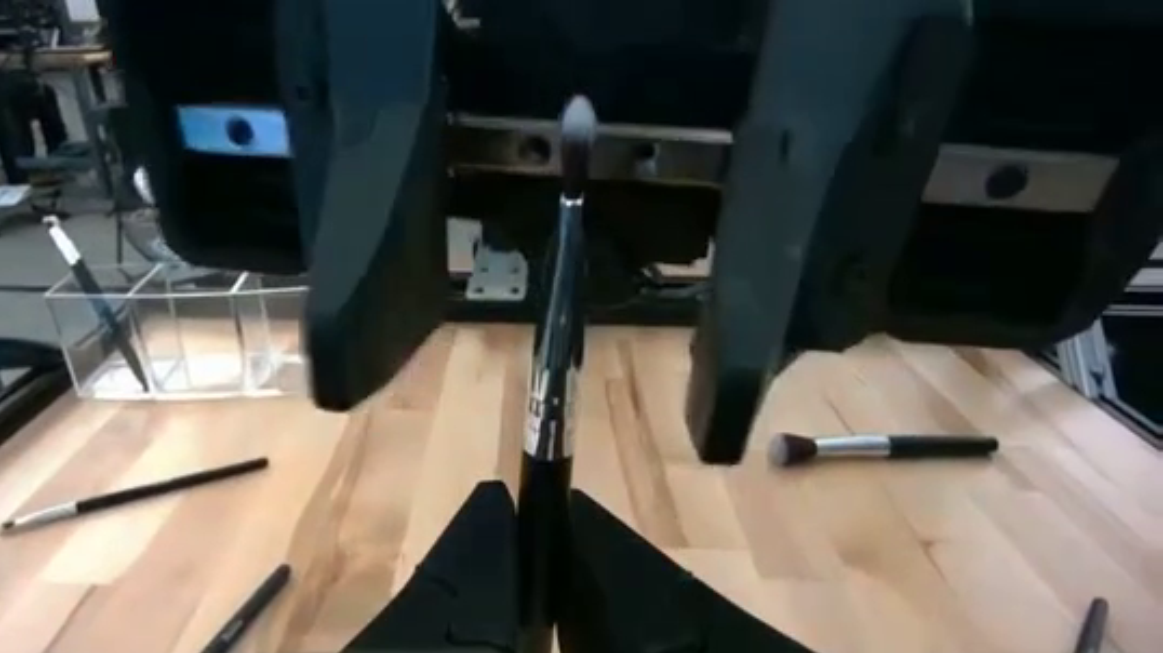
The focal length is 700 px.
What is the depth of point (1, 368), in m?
0.49
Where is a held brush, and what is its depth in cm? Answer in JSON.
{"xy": [547, 370], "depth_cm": 9.2}
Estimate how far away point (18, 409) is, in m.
0.46
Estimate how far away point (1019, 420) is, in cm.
45.3
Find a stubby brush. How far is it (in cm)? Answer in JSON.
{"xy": [885, 450], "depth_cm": 41.6}
